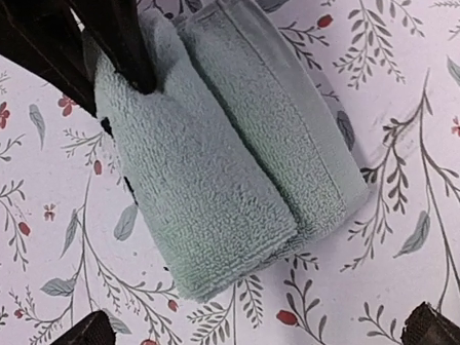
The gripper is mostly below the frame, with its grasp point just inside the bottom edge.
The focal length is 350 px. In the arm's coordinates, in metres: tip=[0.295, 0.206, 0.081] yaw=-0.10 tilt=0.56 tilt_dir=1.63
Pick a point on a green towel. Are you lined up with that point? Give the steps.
Green towel: at (270, 100)
Spot straight below the gripper: (273, 276)
Offset right in the image ≈ 0.002 m
Offset up in the image ≈ 0.084 m
Image right, in the arm's axes = (cos(yaw), sin(yaw)) = (cos(-0.10), sin(-0.10)) = (0.995, -0.100)
Image up, in the arm's axes = (-sin(yaw), cos(yaw)) = (0.100, 0.995)
Move = offset right × image right + offset up × image up = 0.002 × (0.995, -0.100) + 0.084 × (0.100, 0.995) = (0.010, 0.083) m
Target = tip + move = (0.295, 0.206) + (0.010, 0.083) = (0.305, 0.289) m
Length of the move = √(0.010² + 0.083²) = 0.084 m
Lined up (within 0.02 m)? 0.084 ≥ 0.02, so no
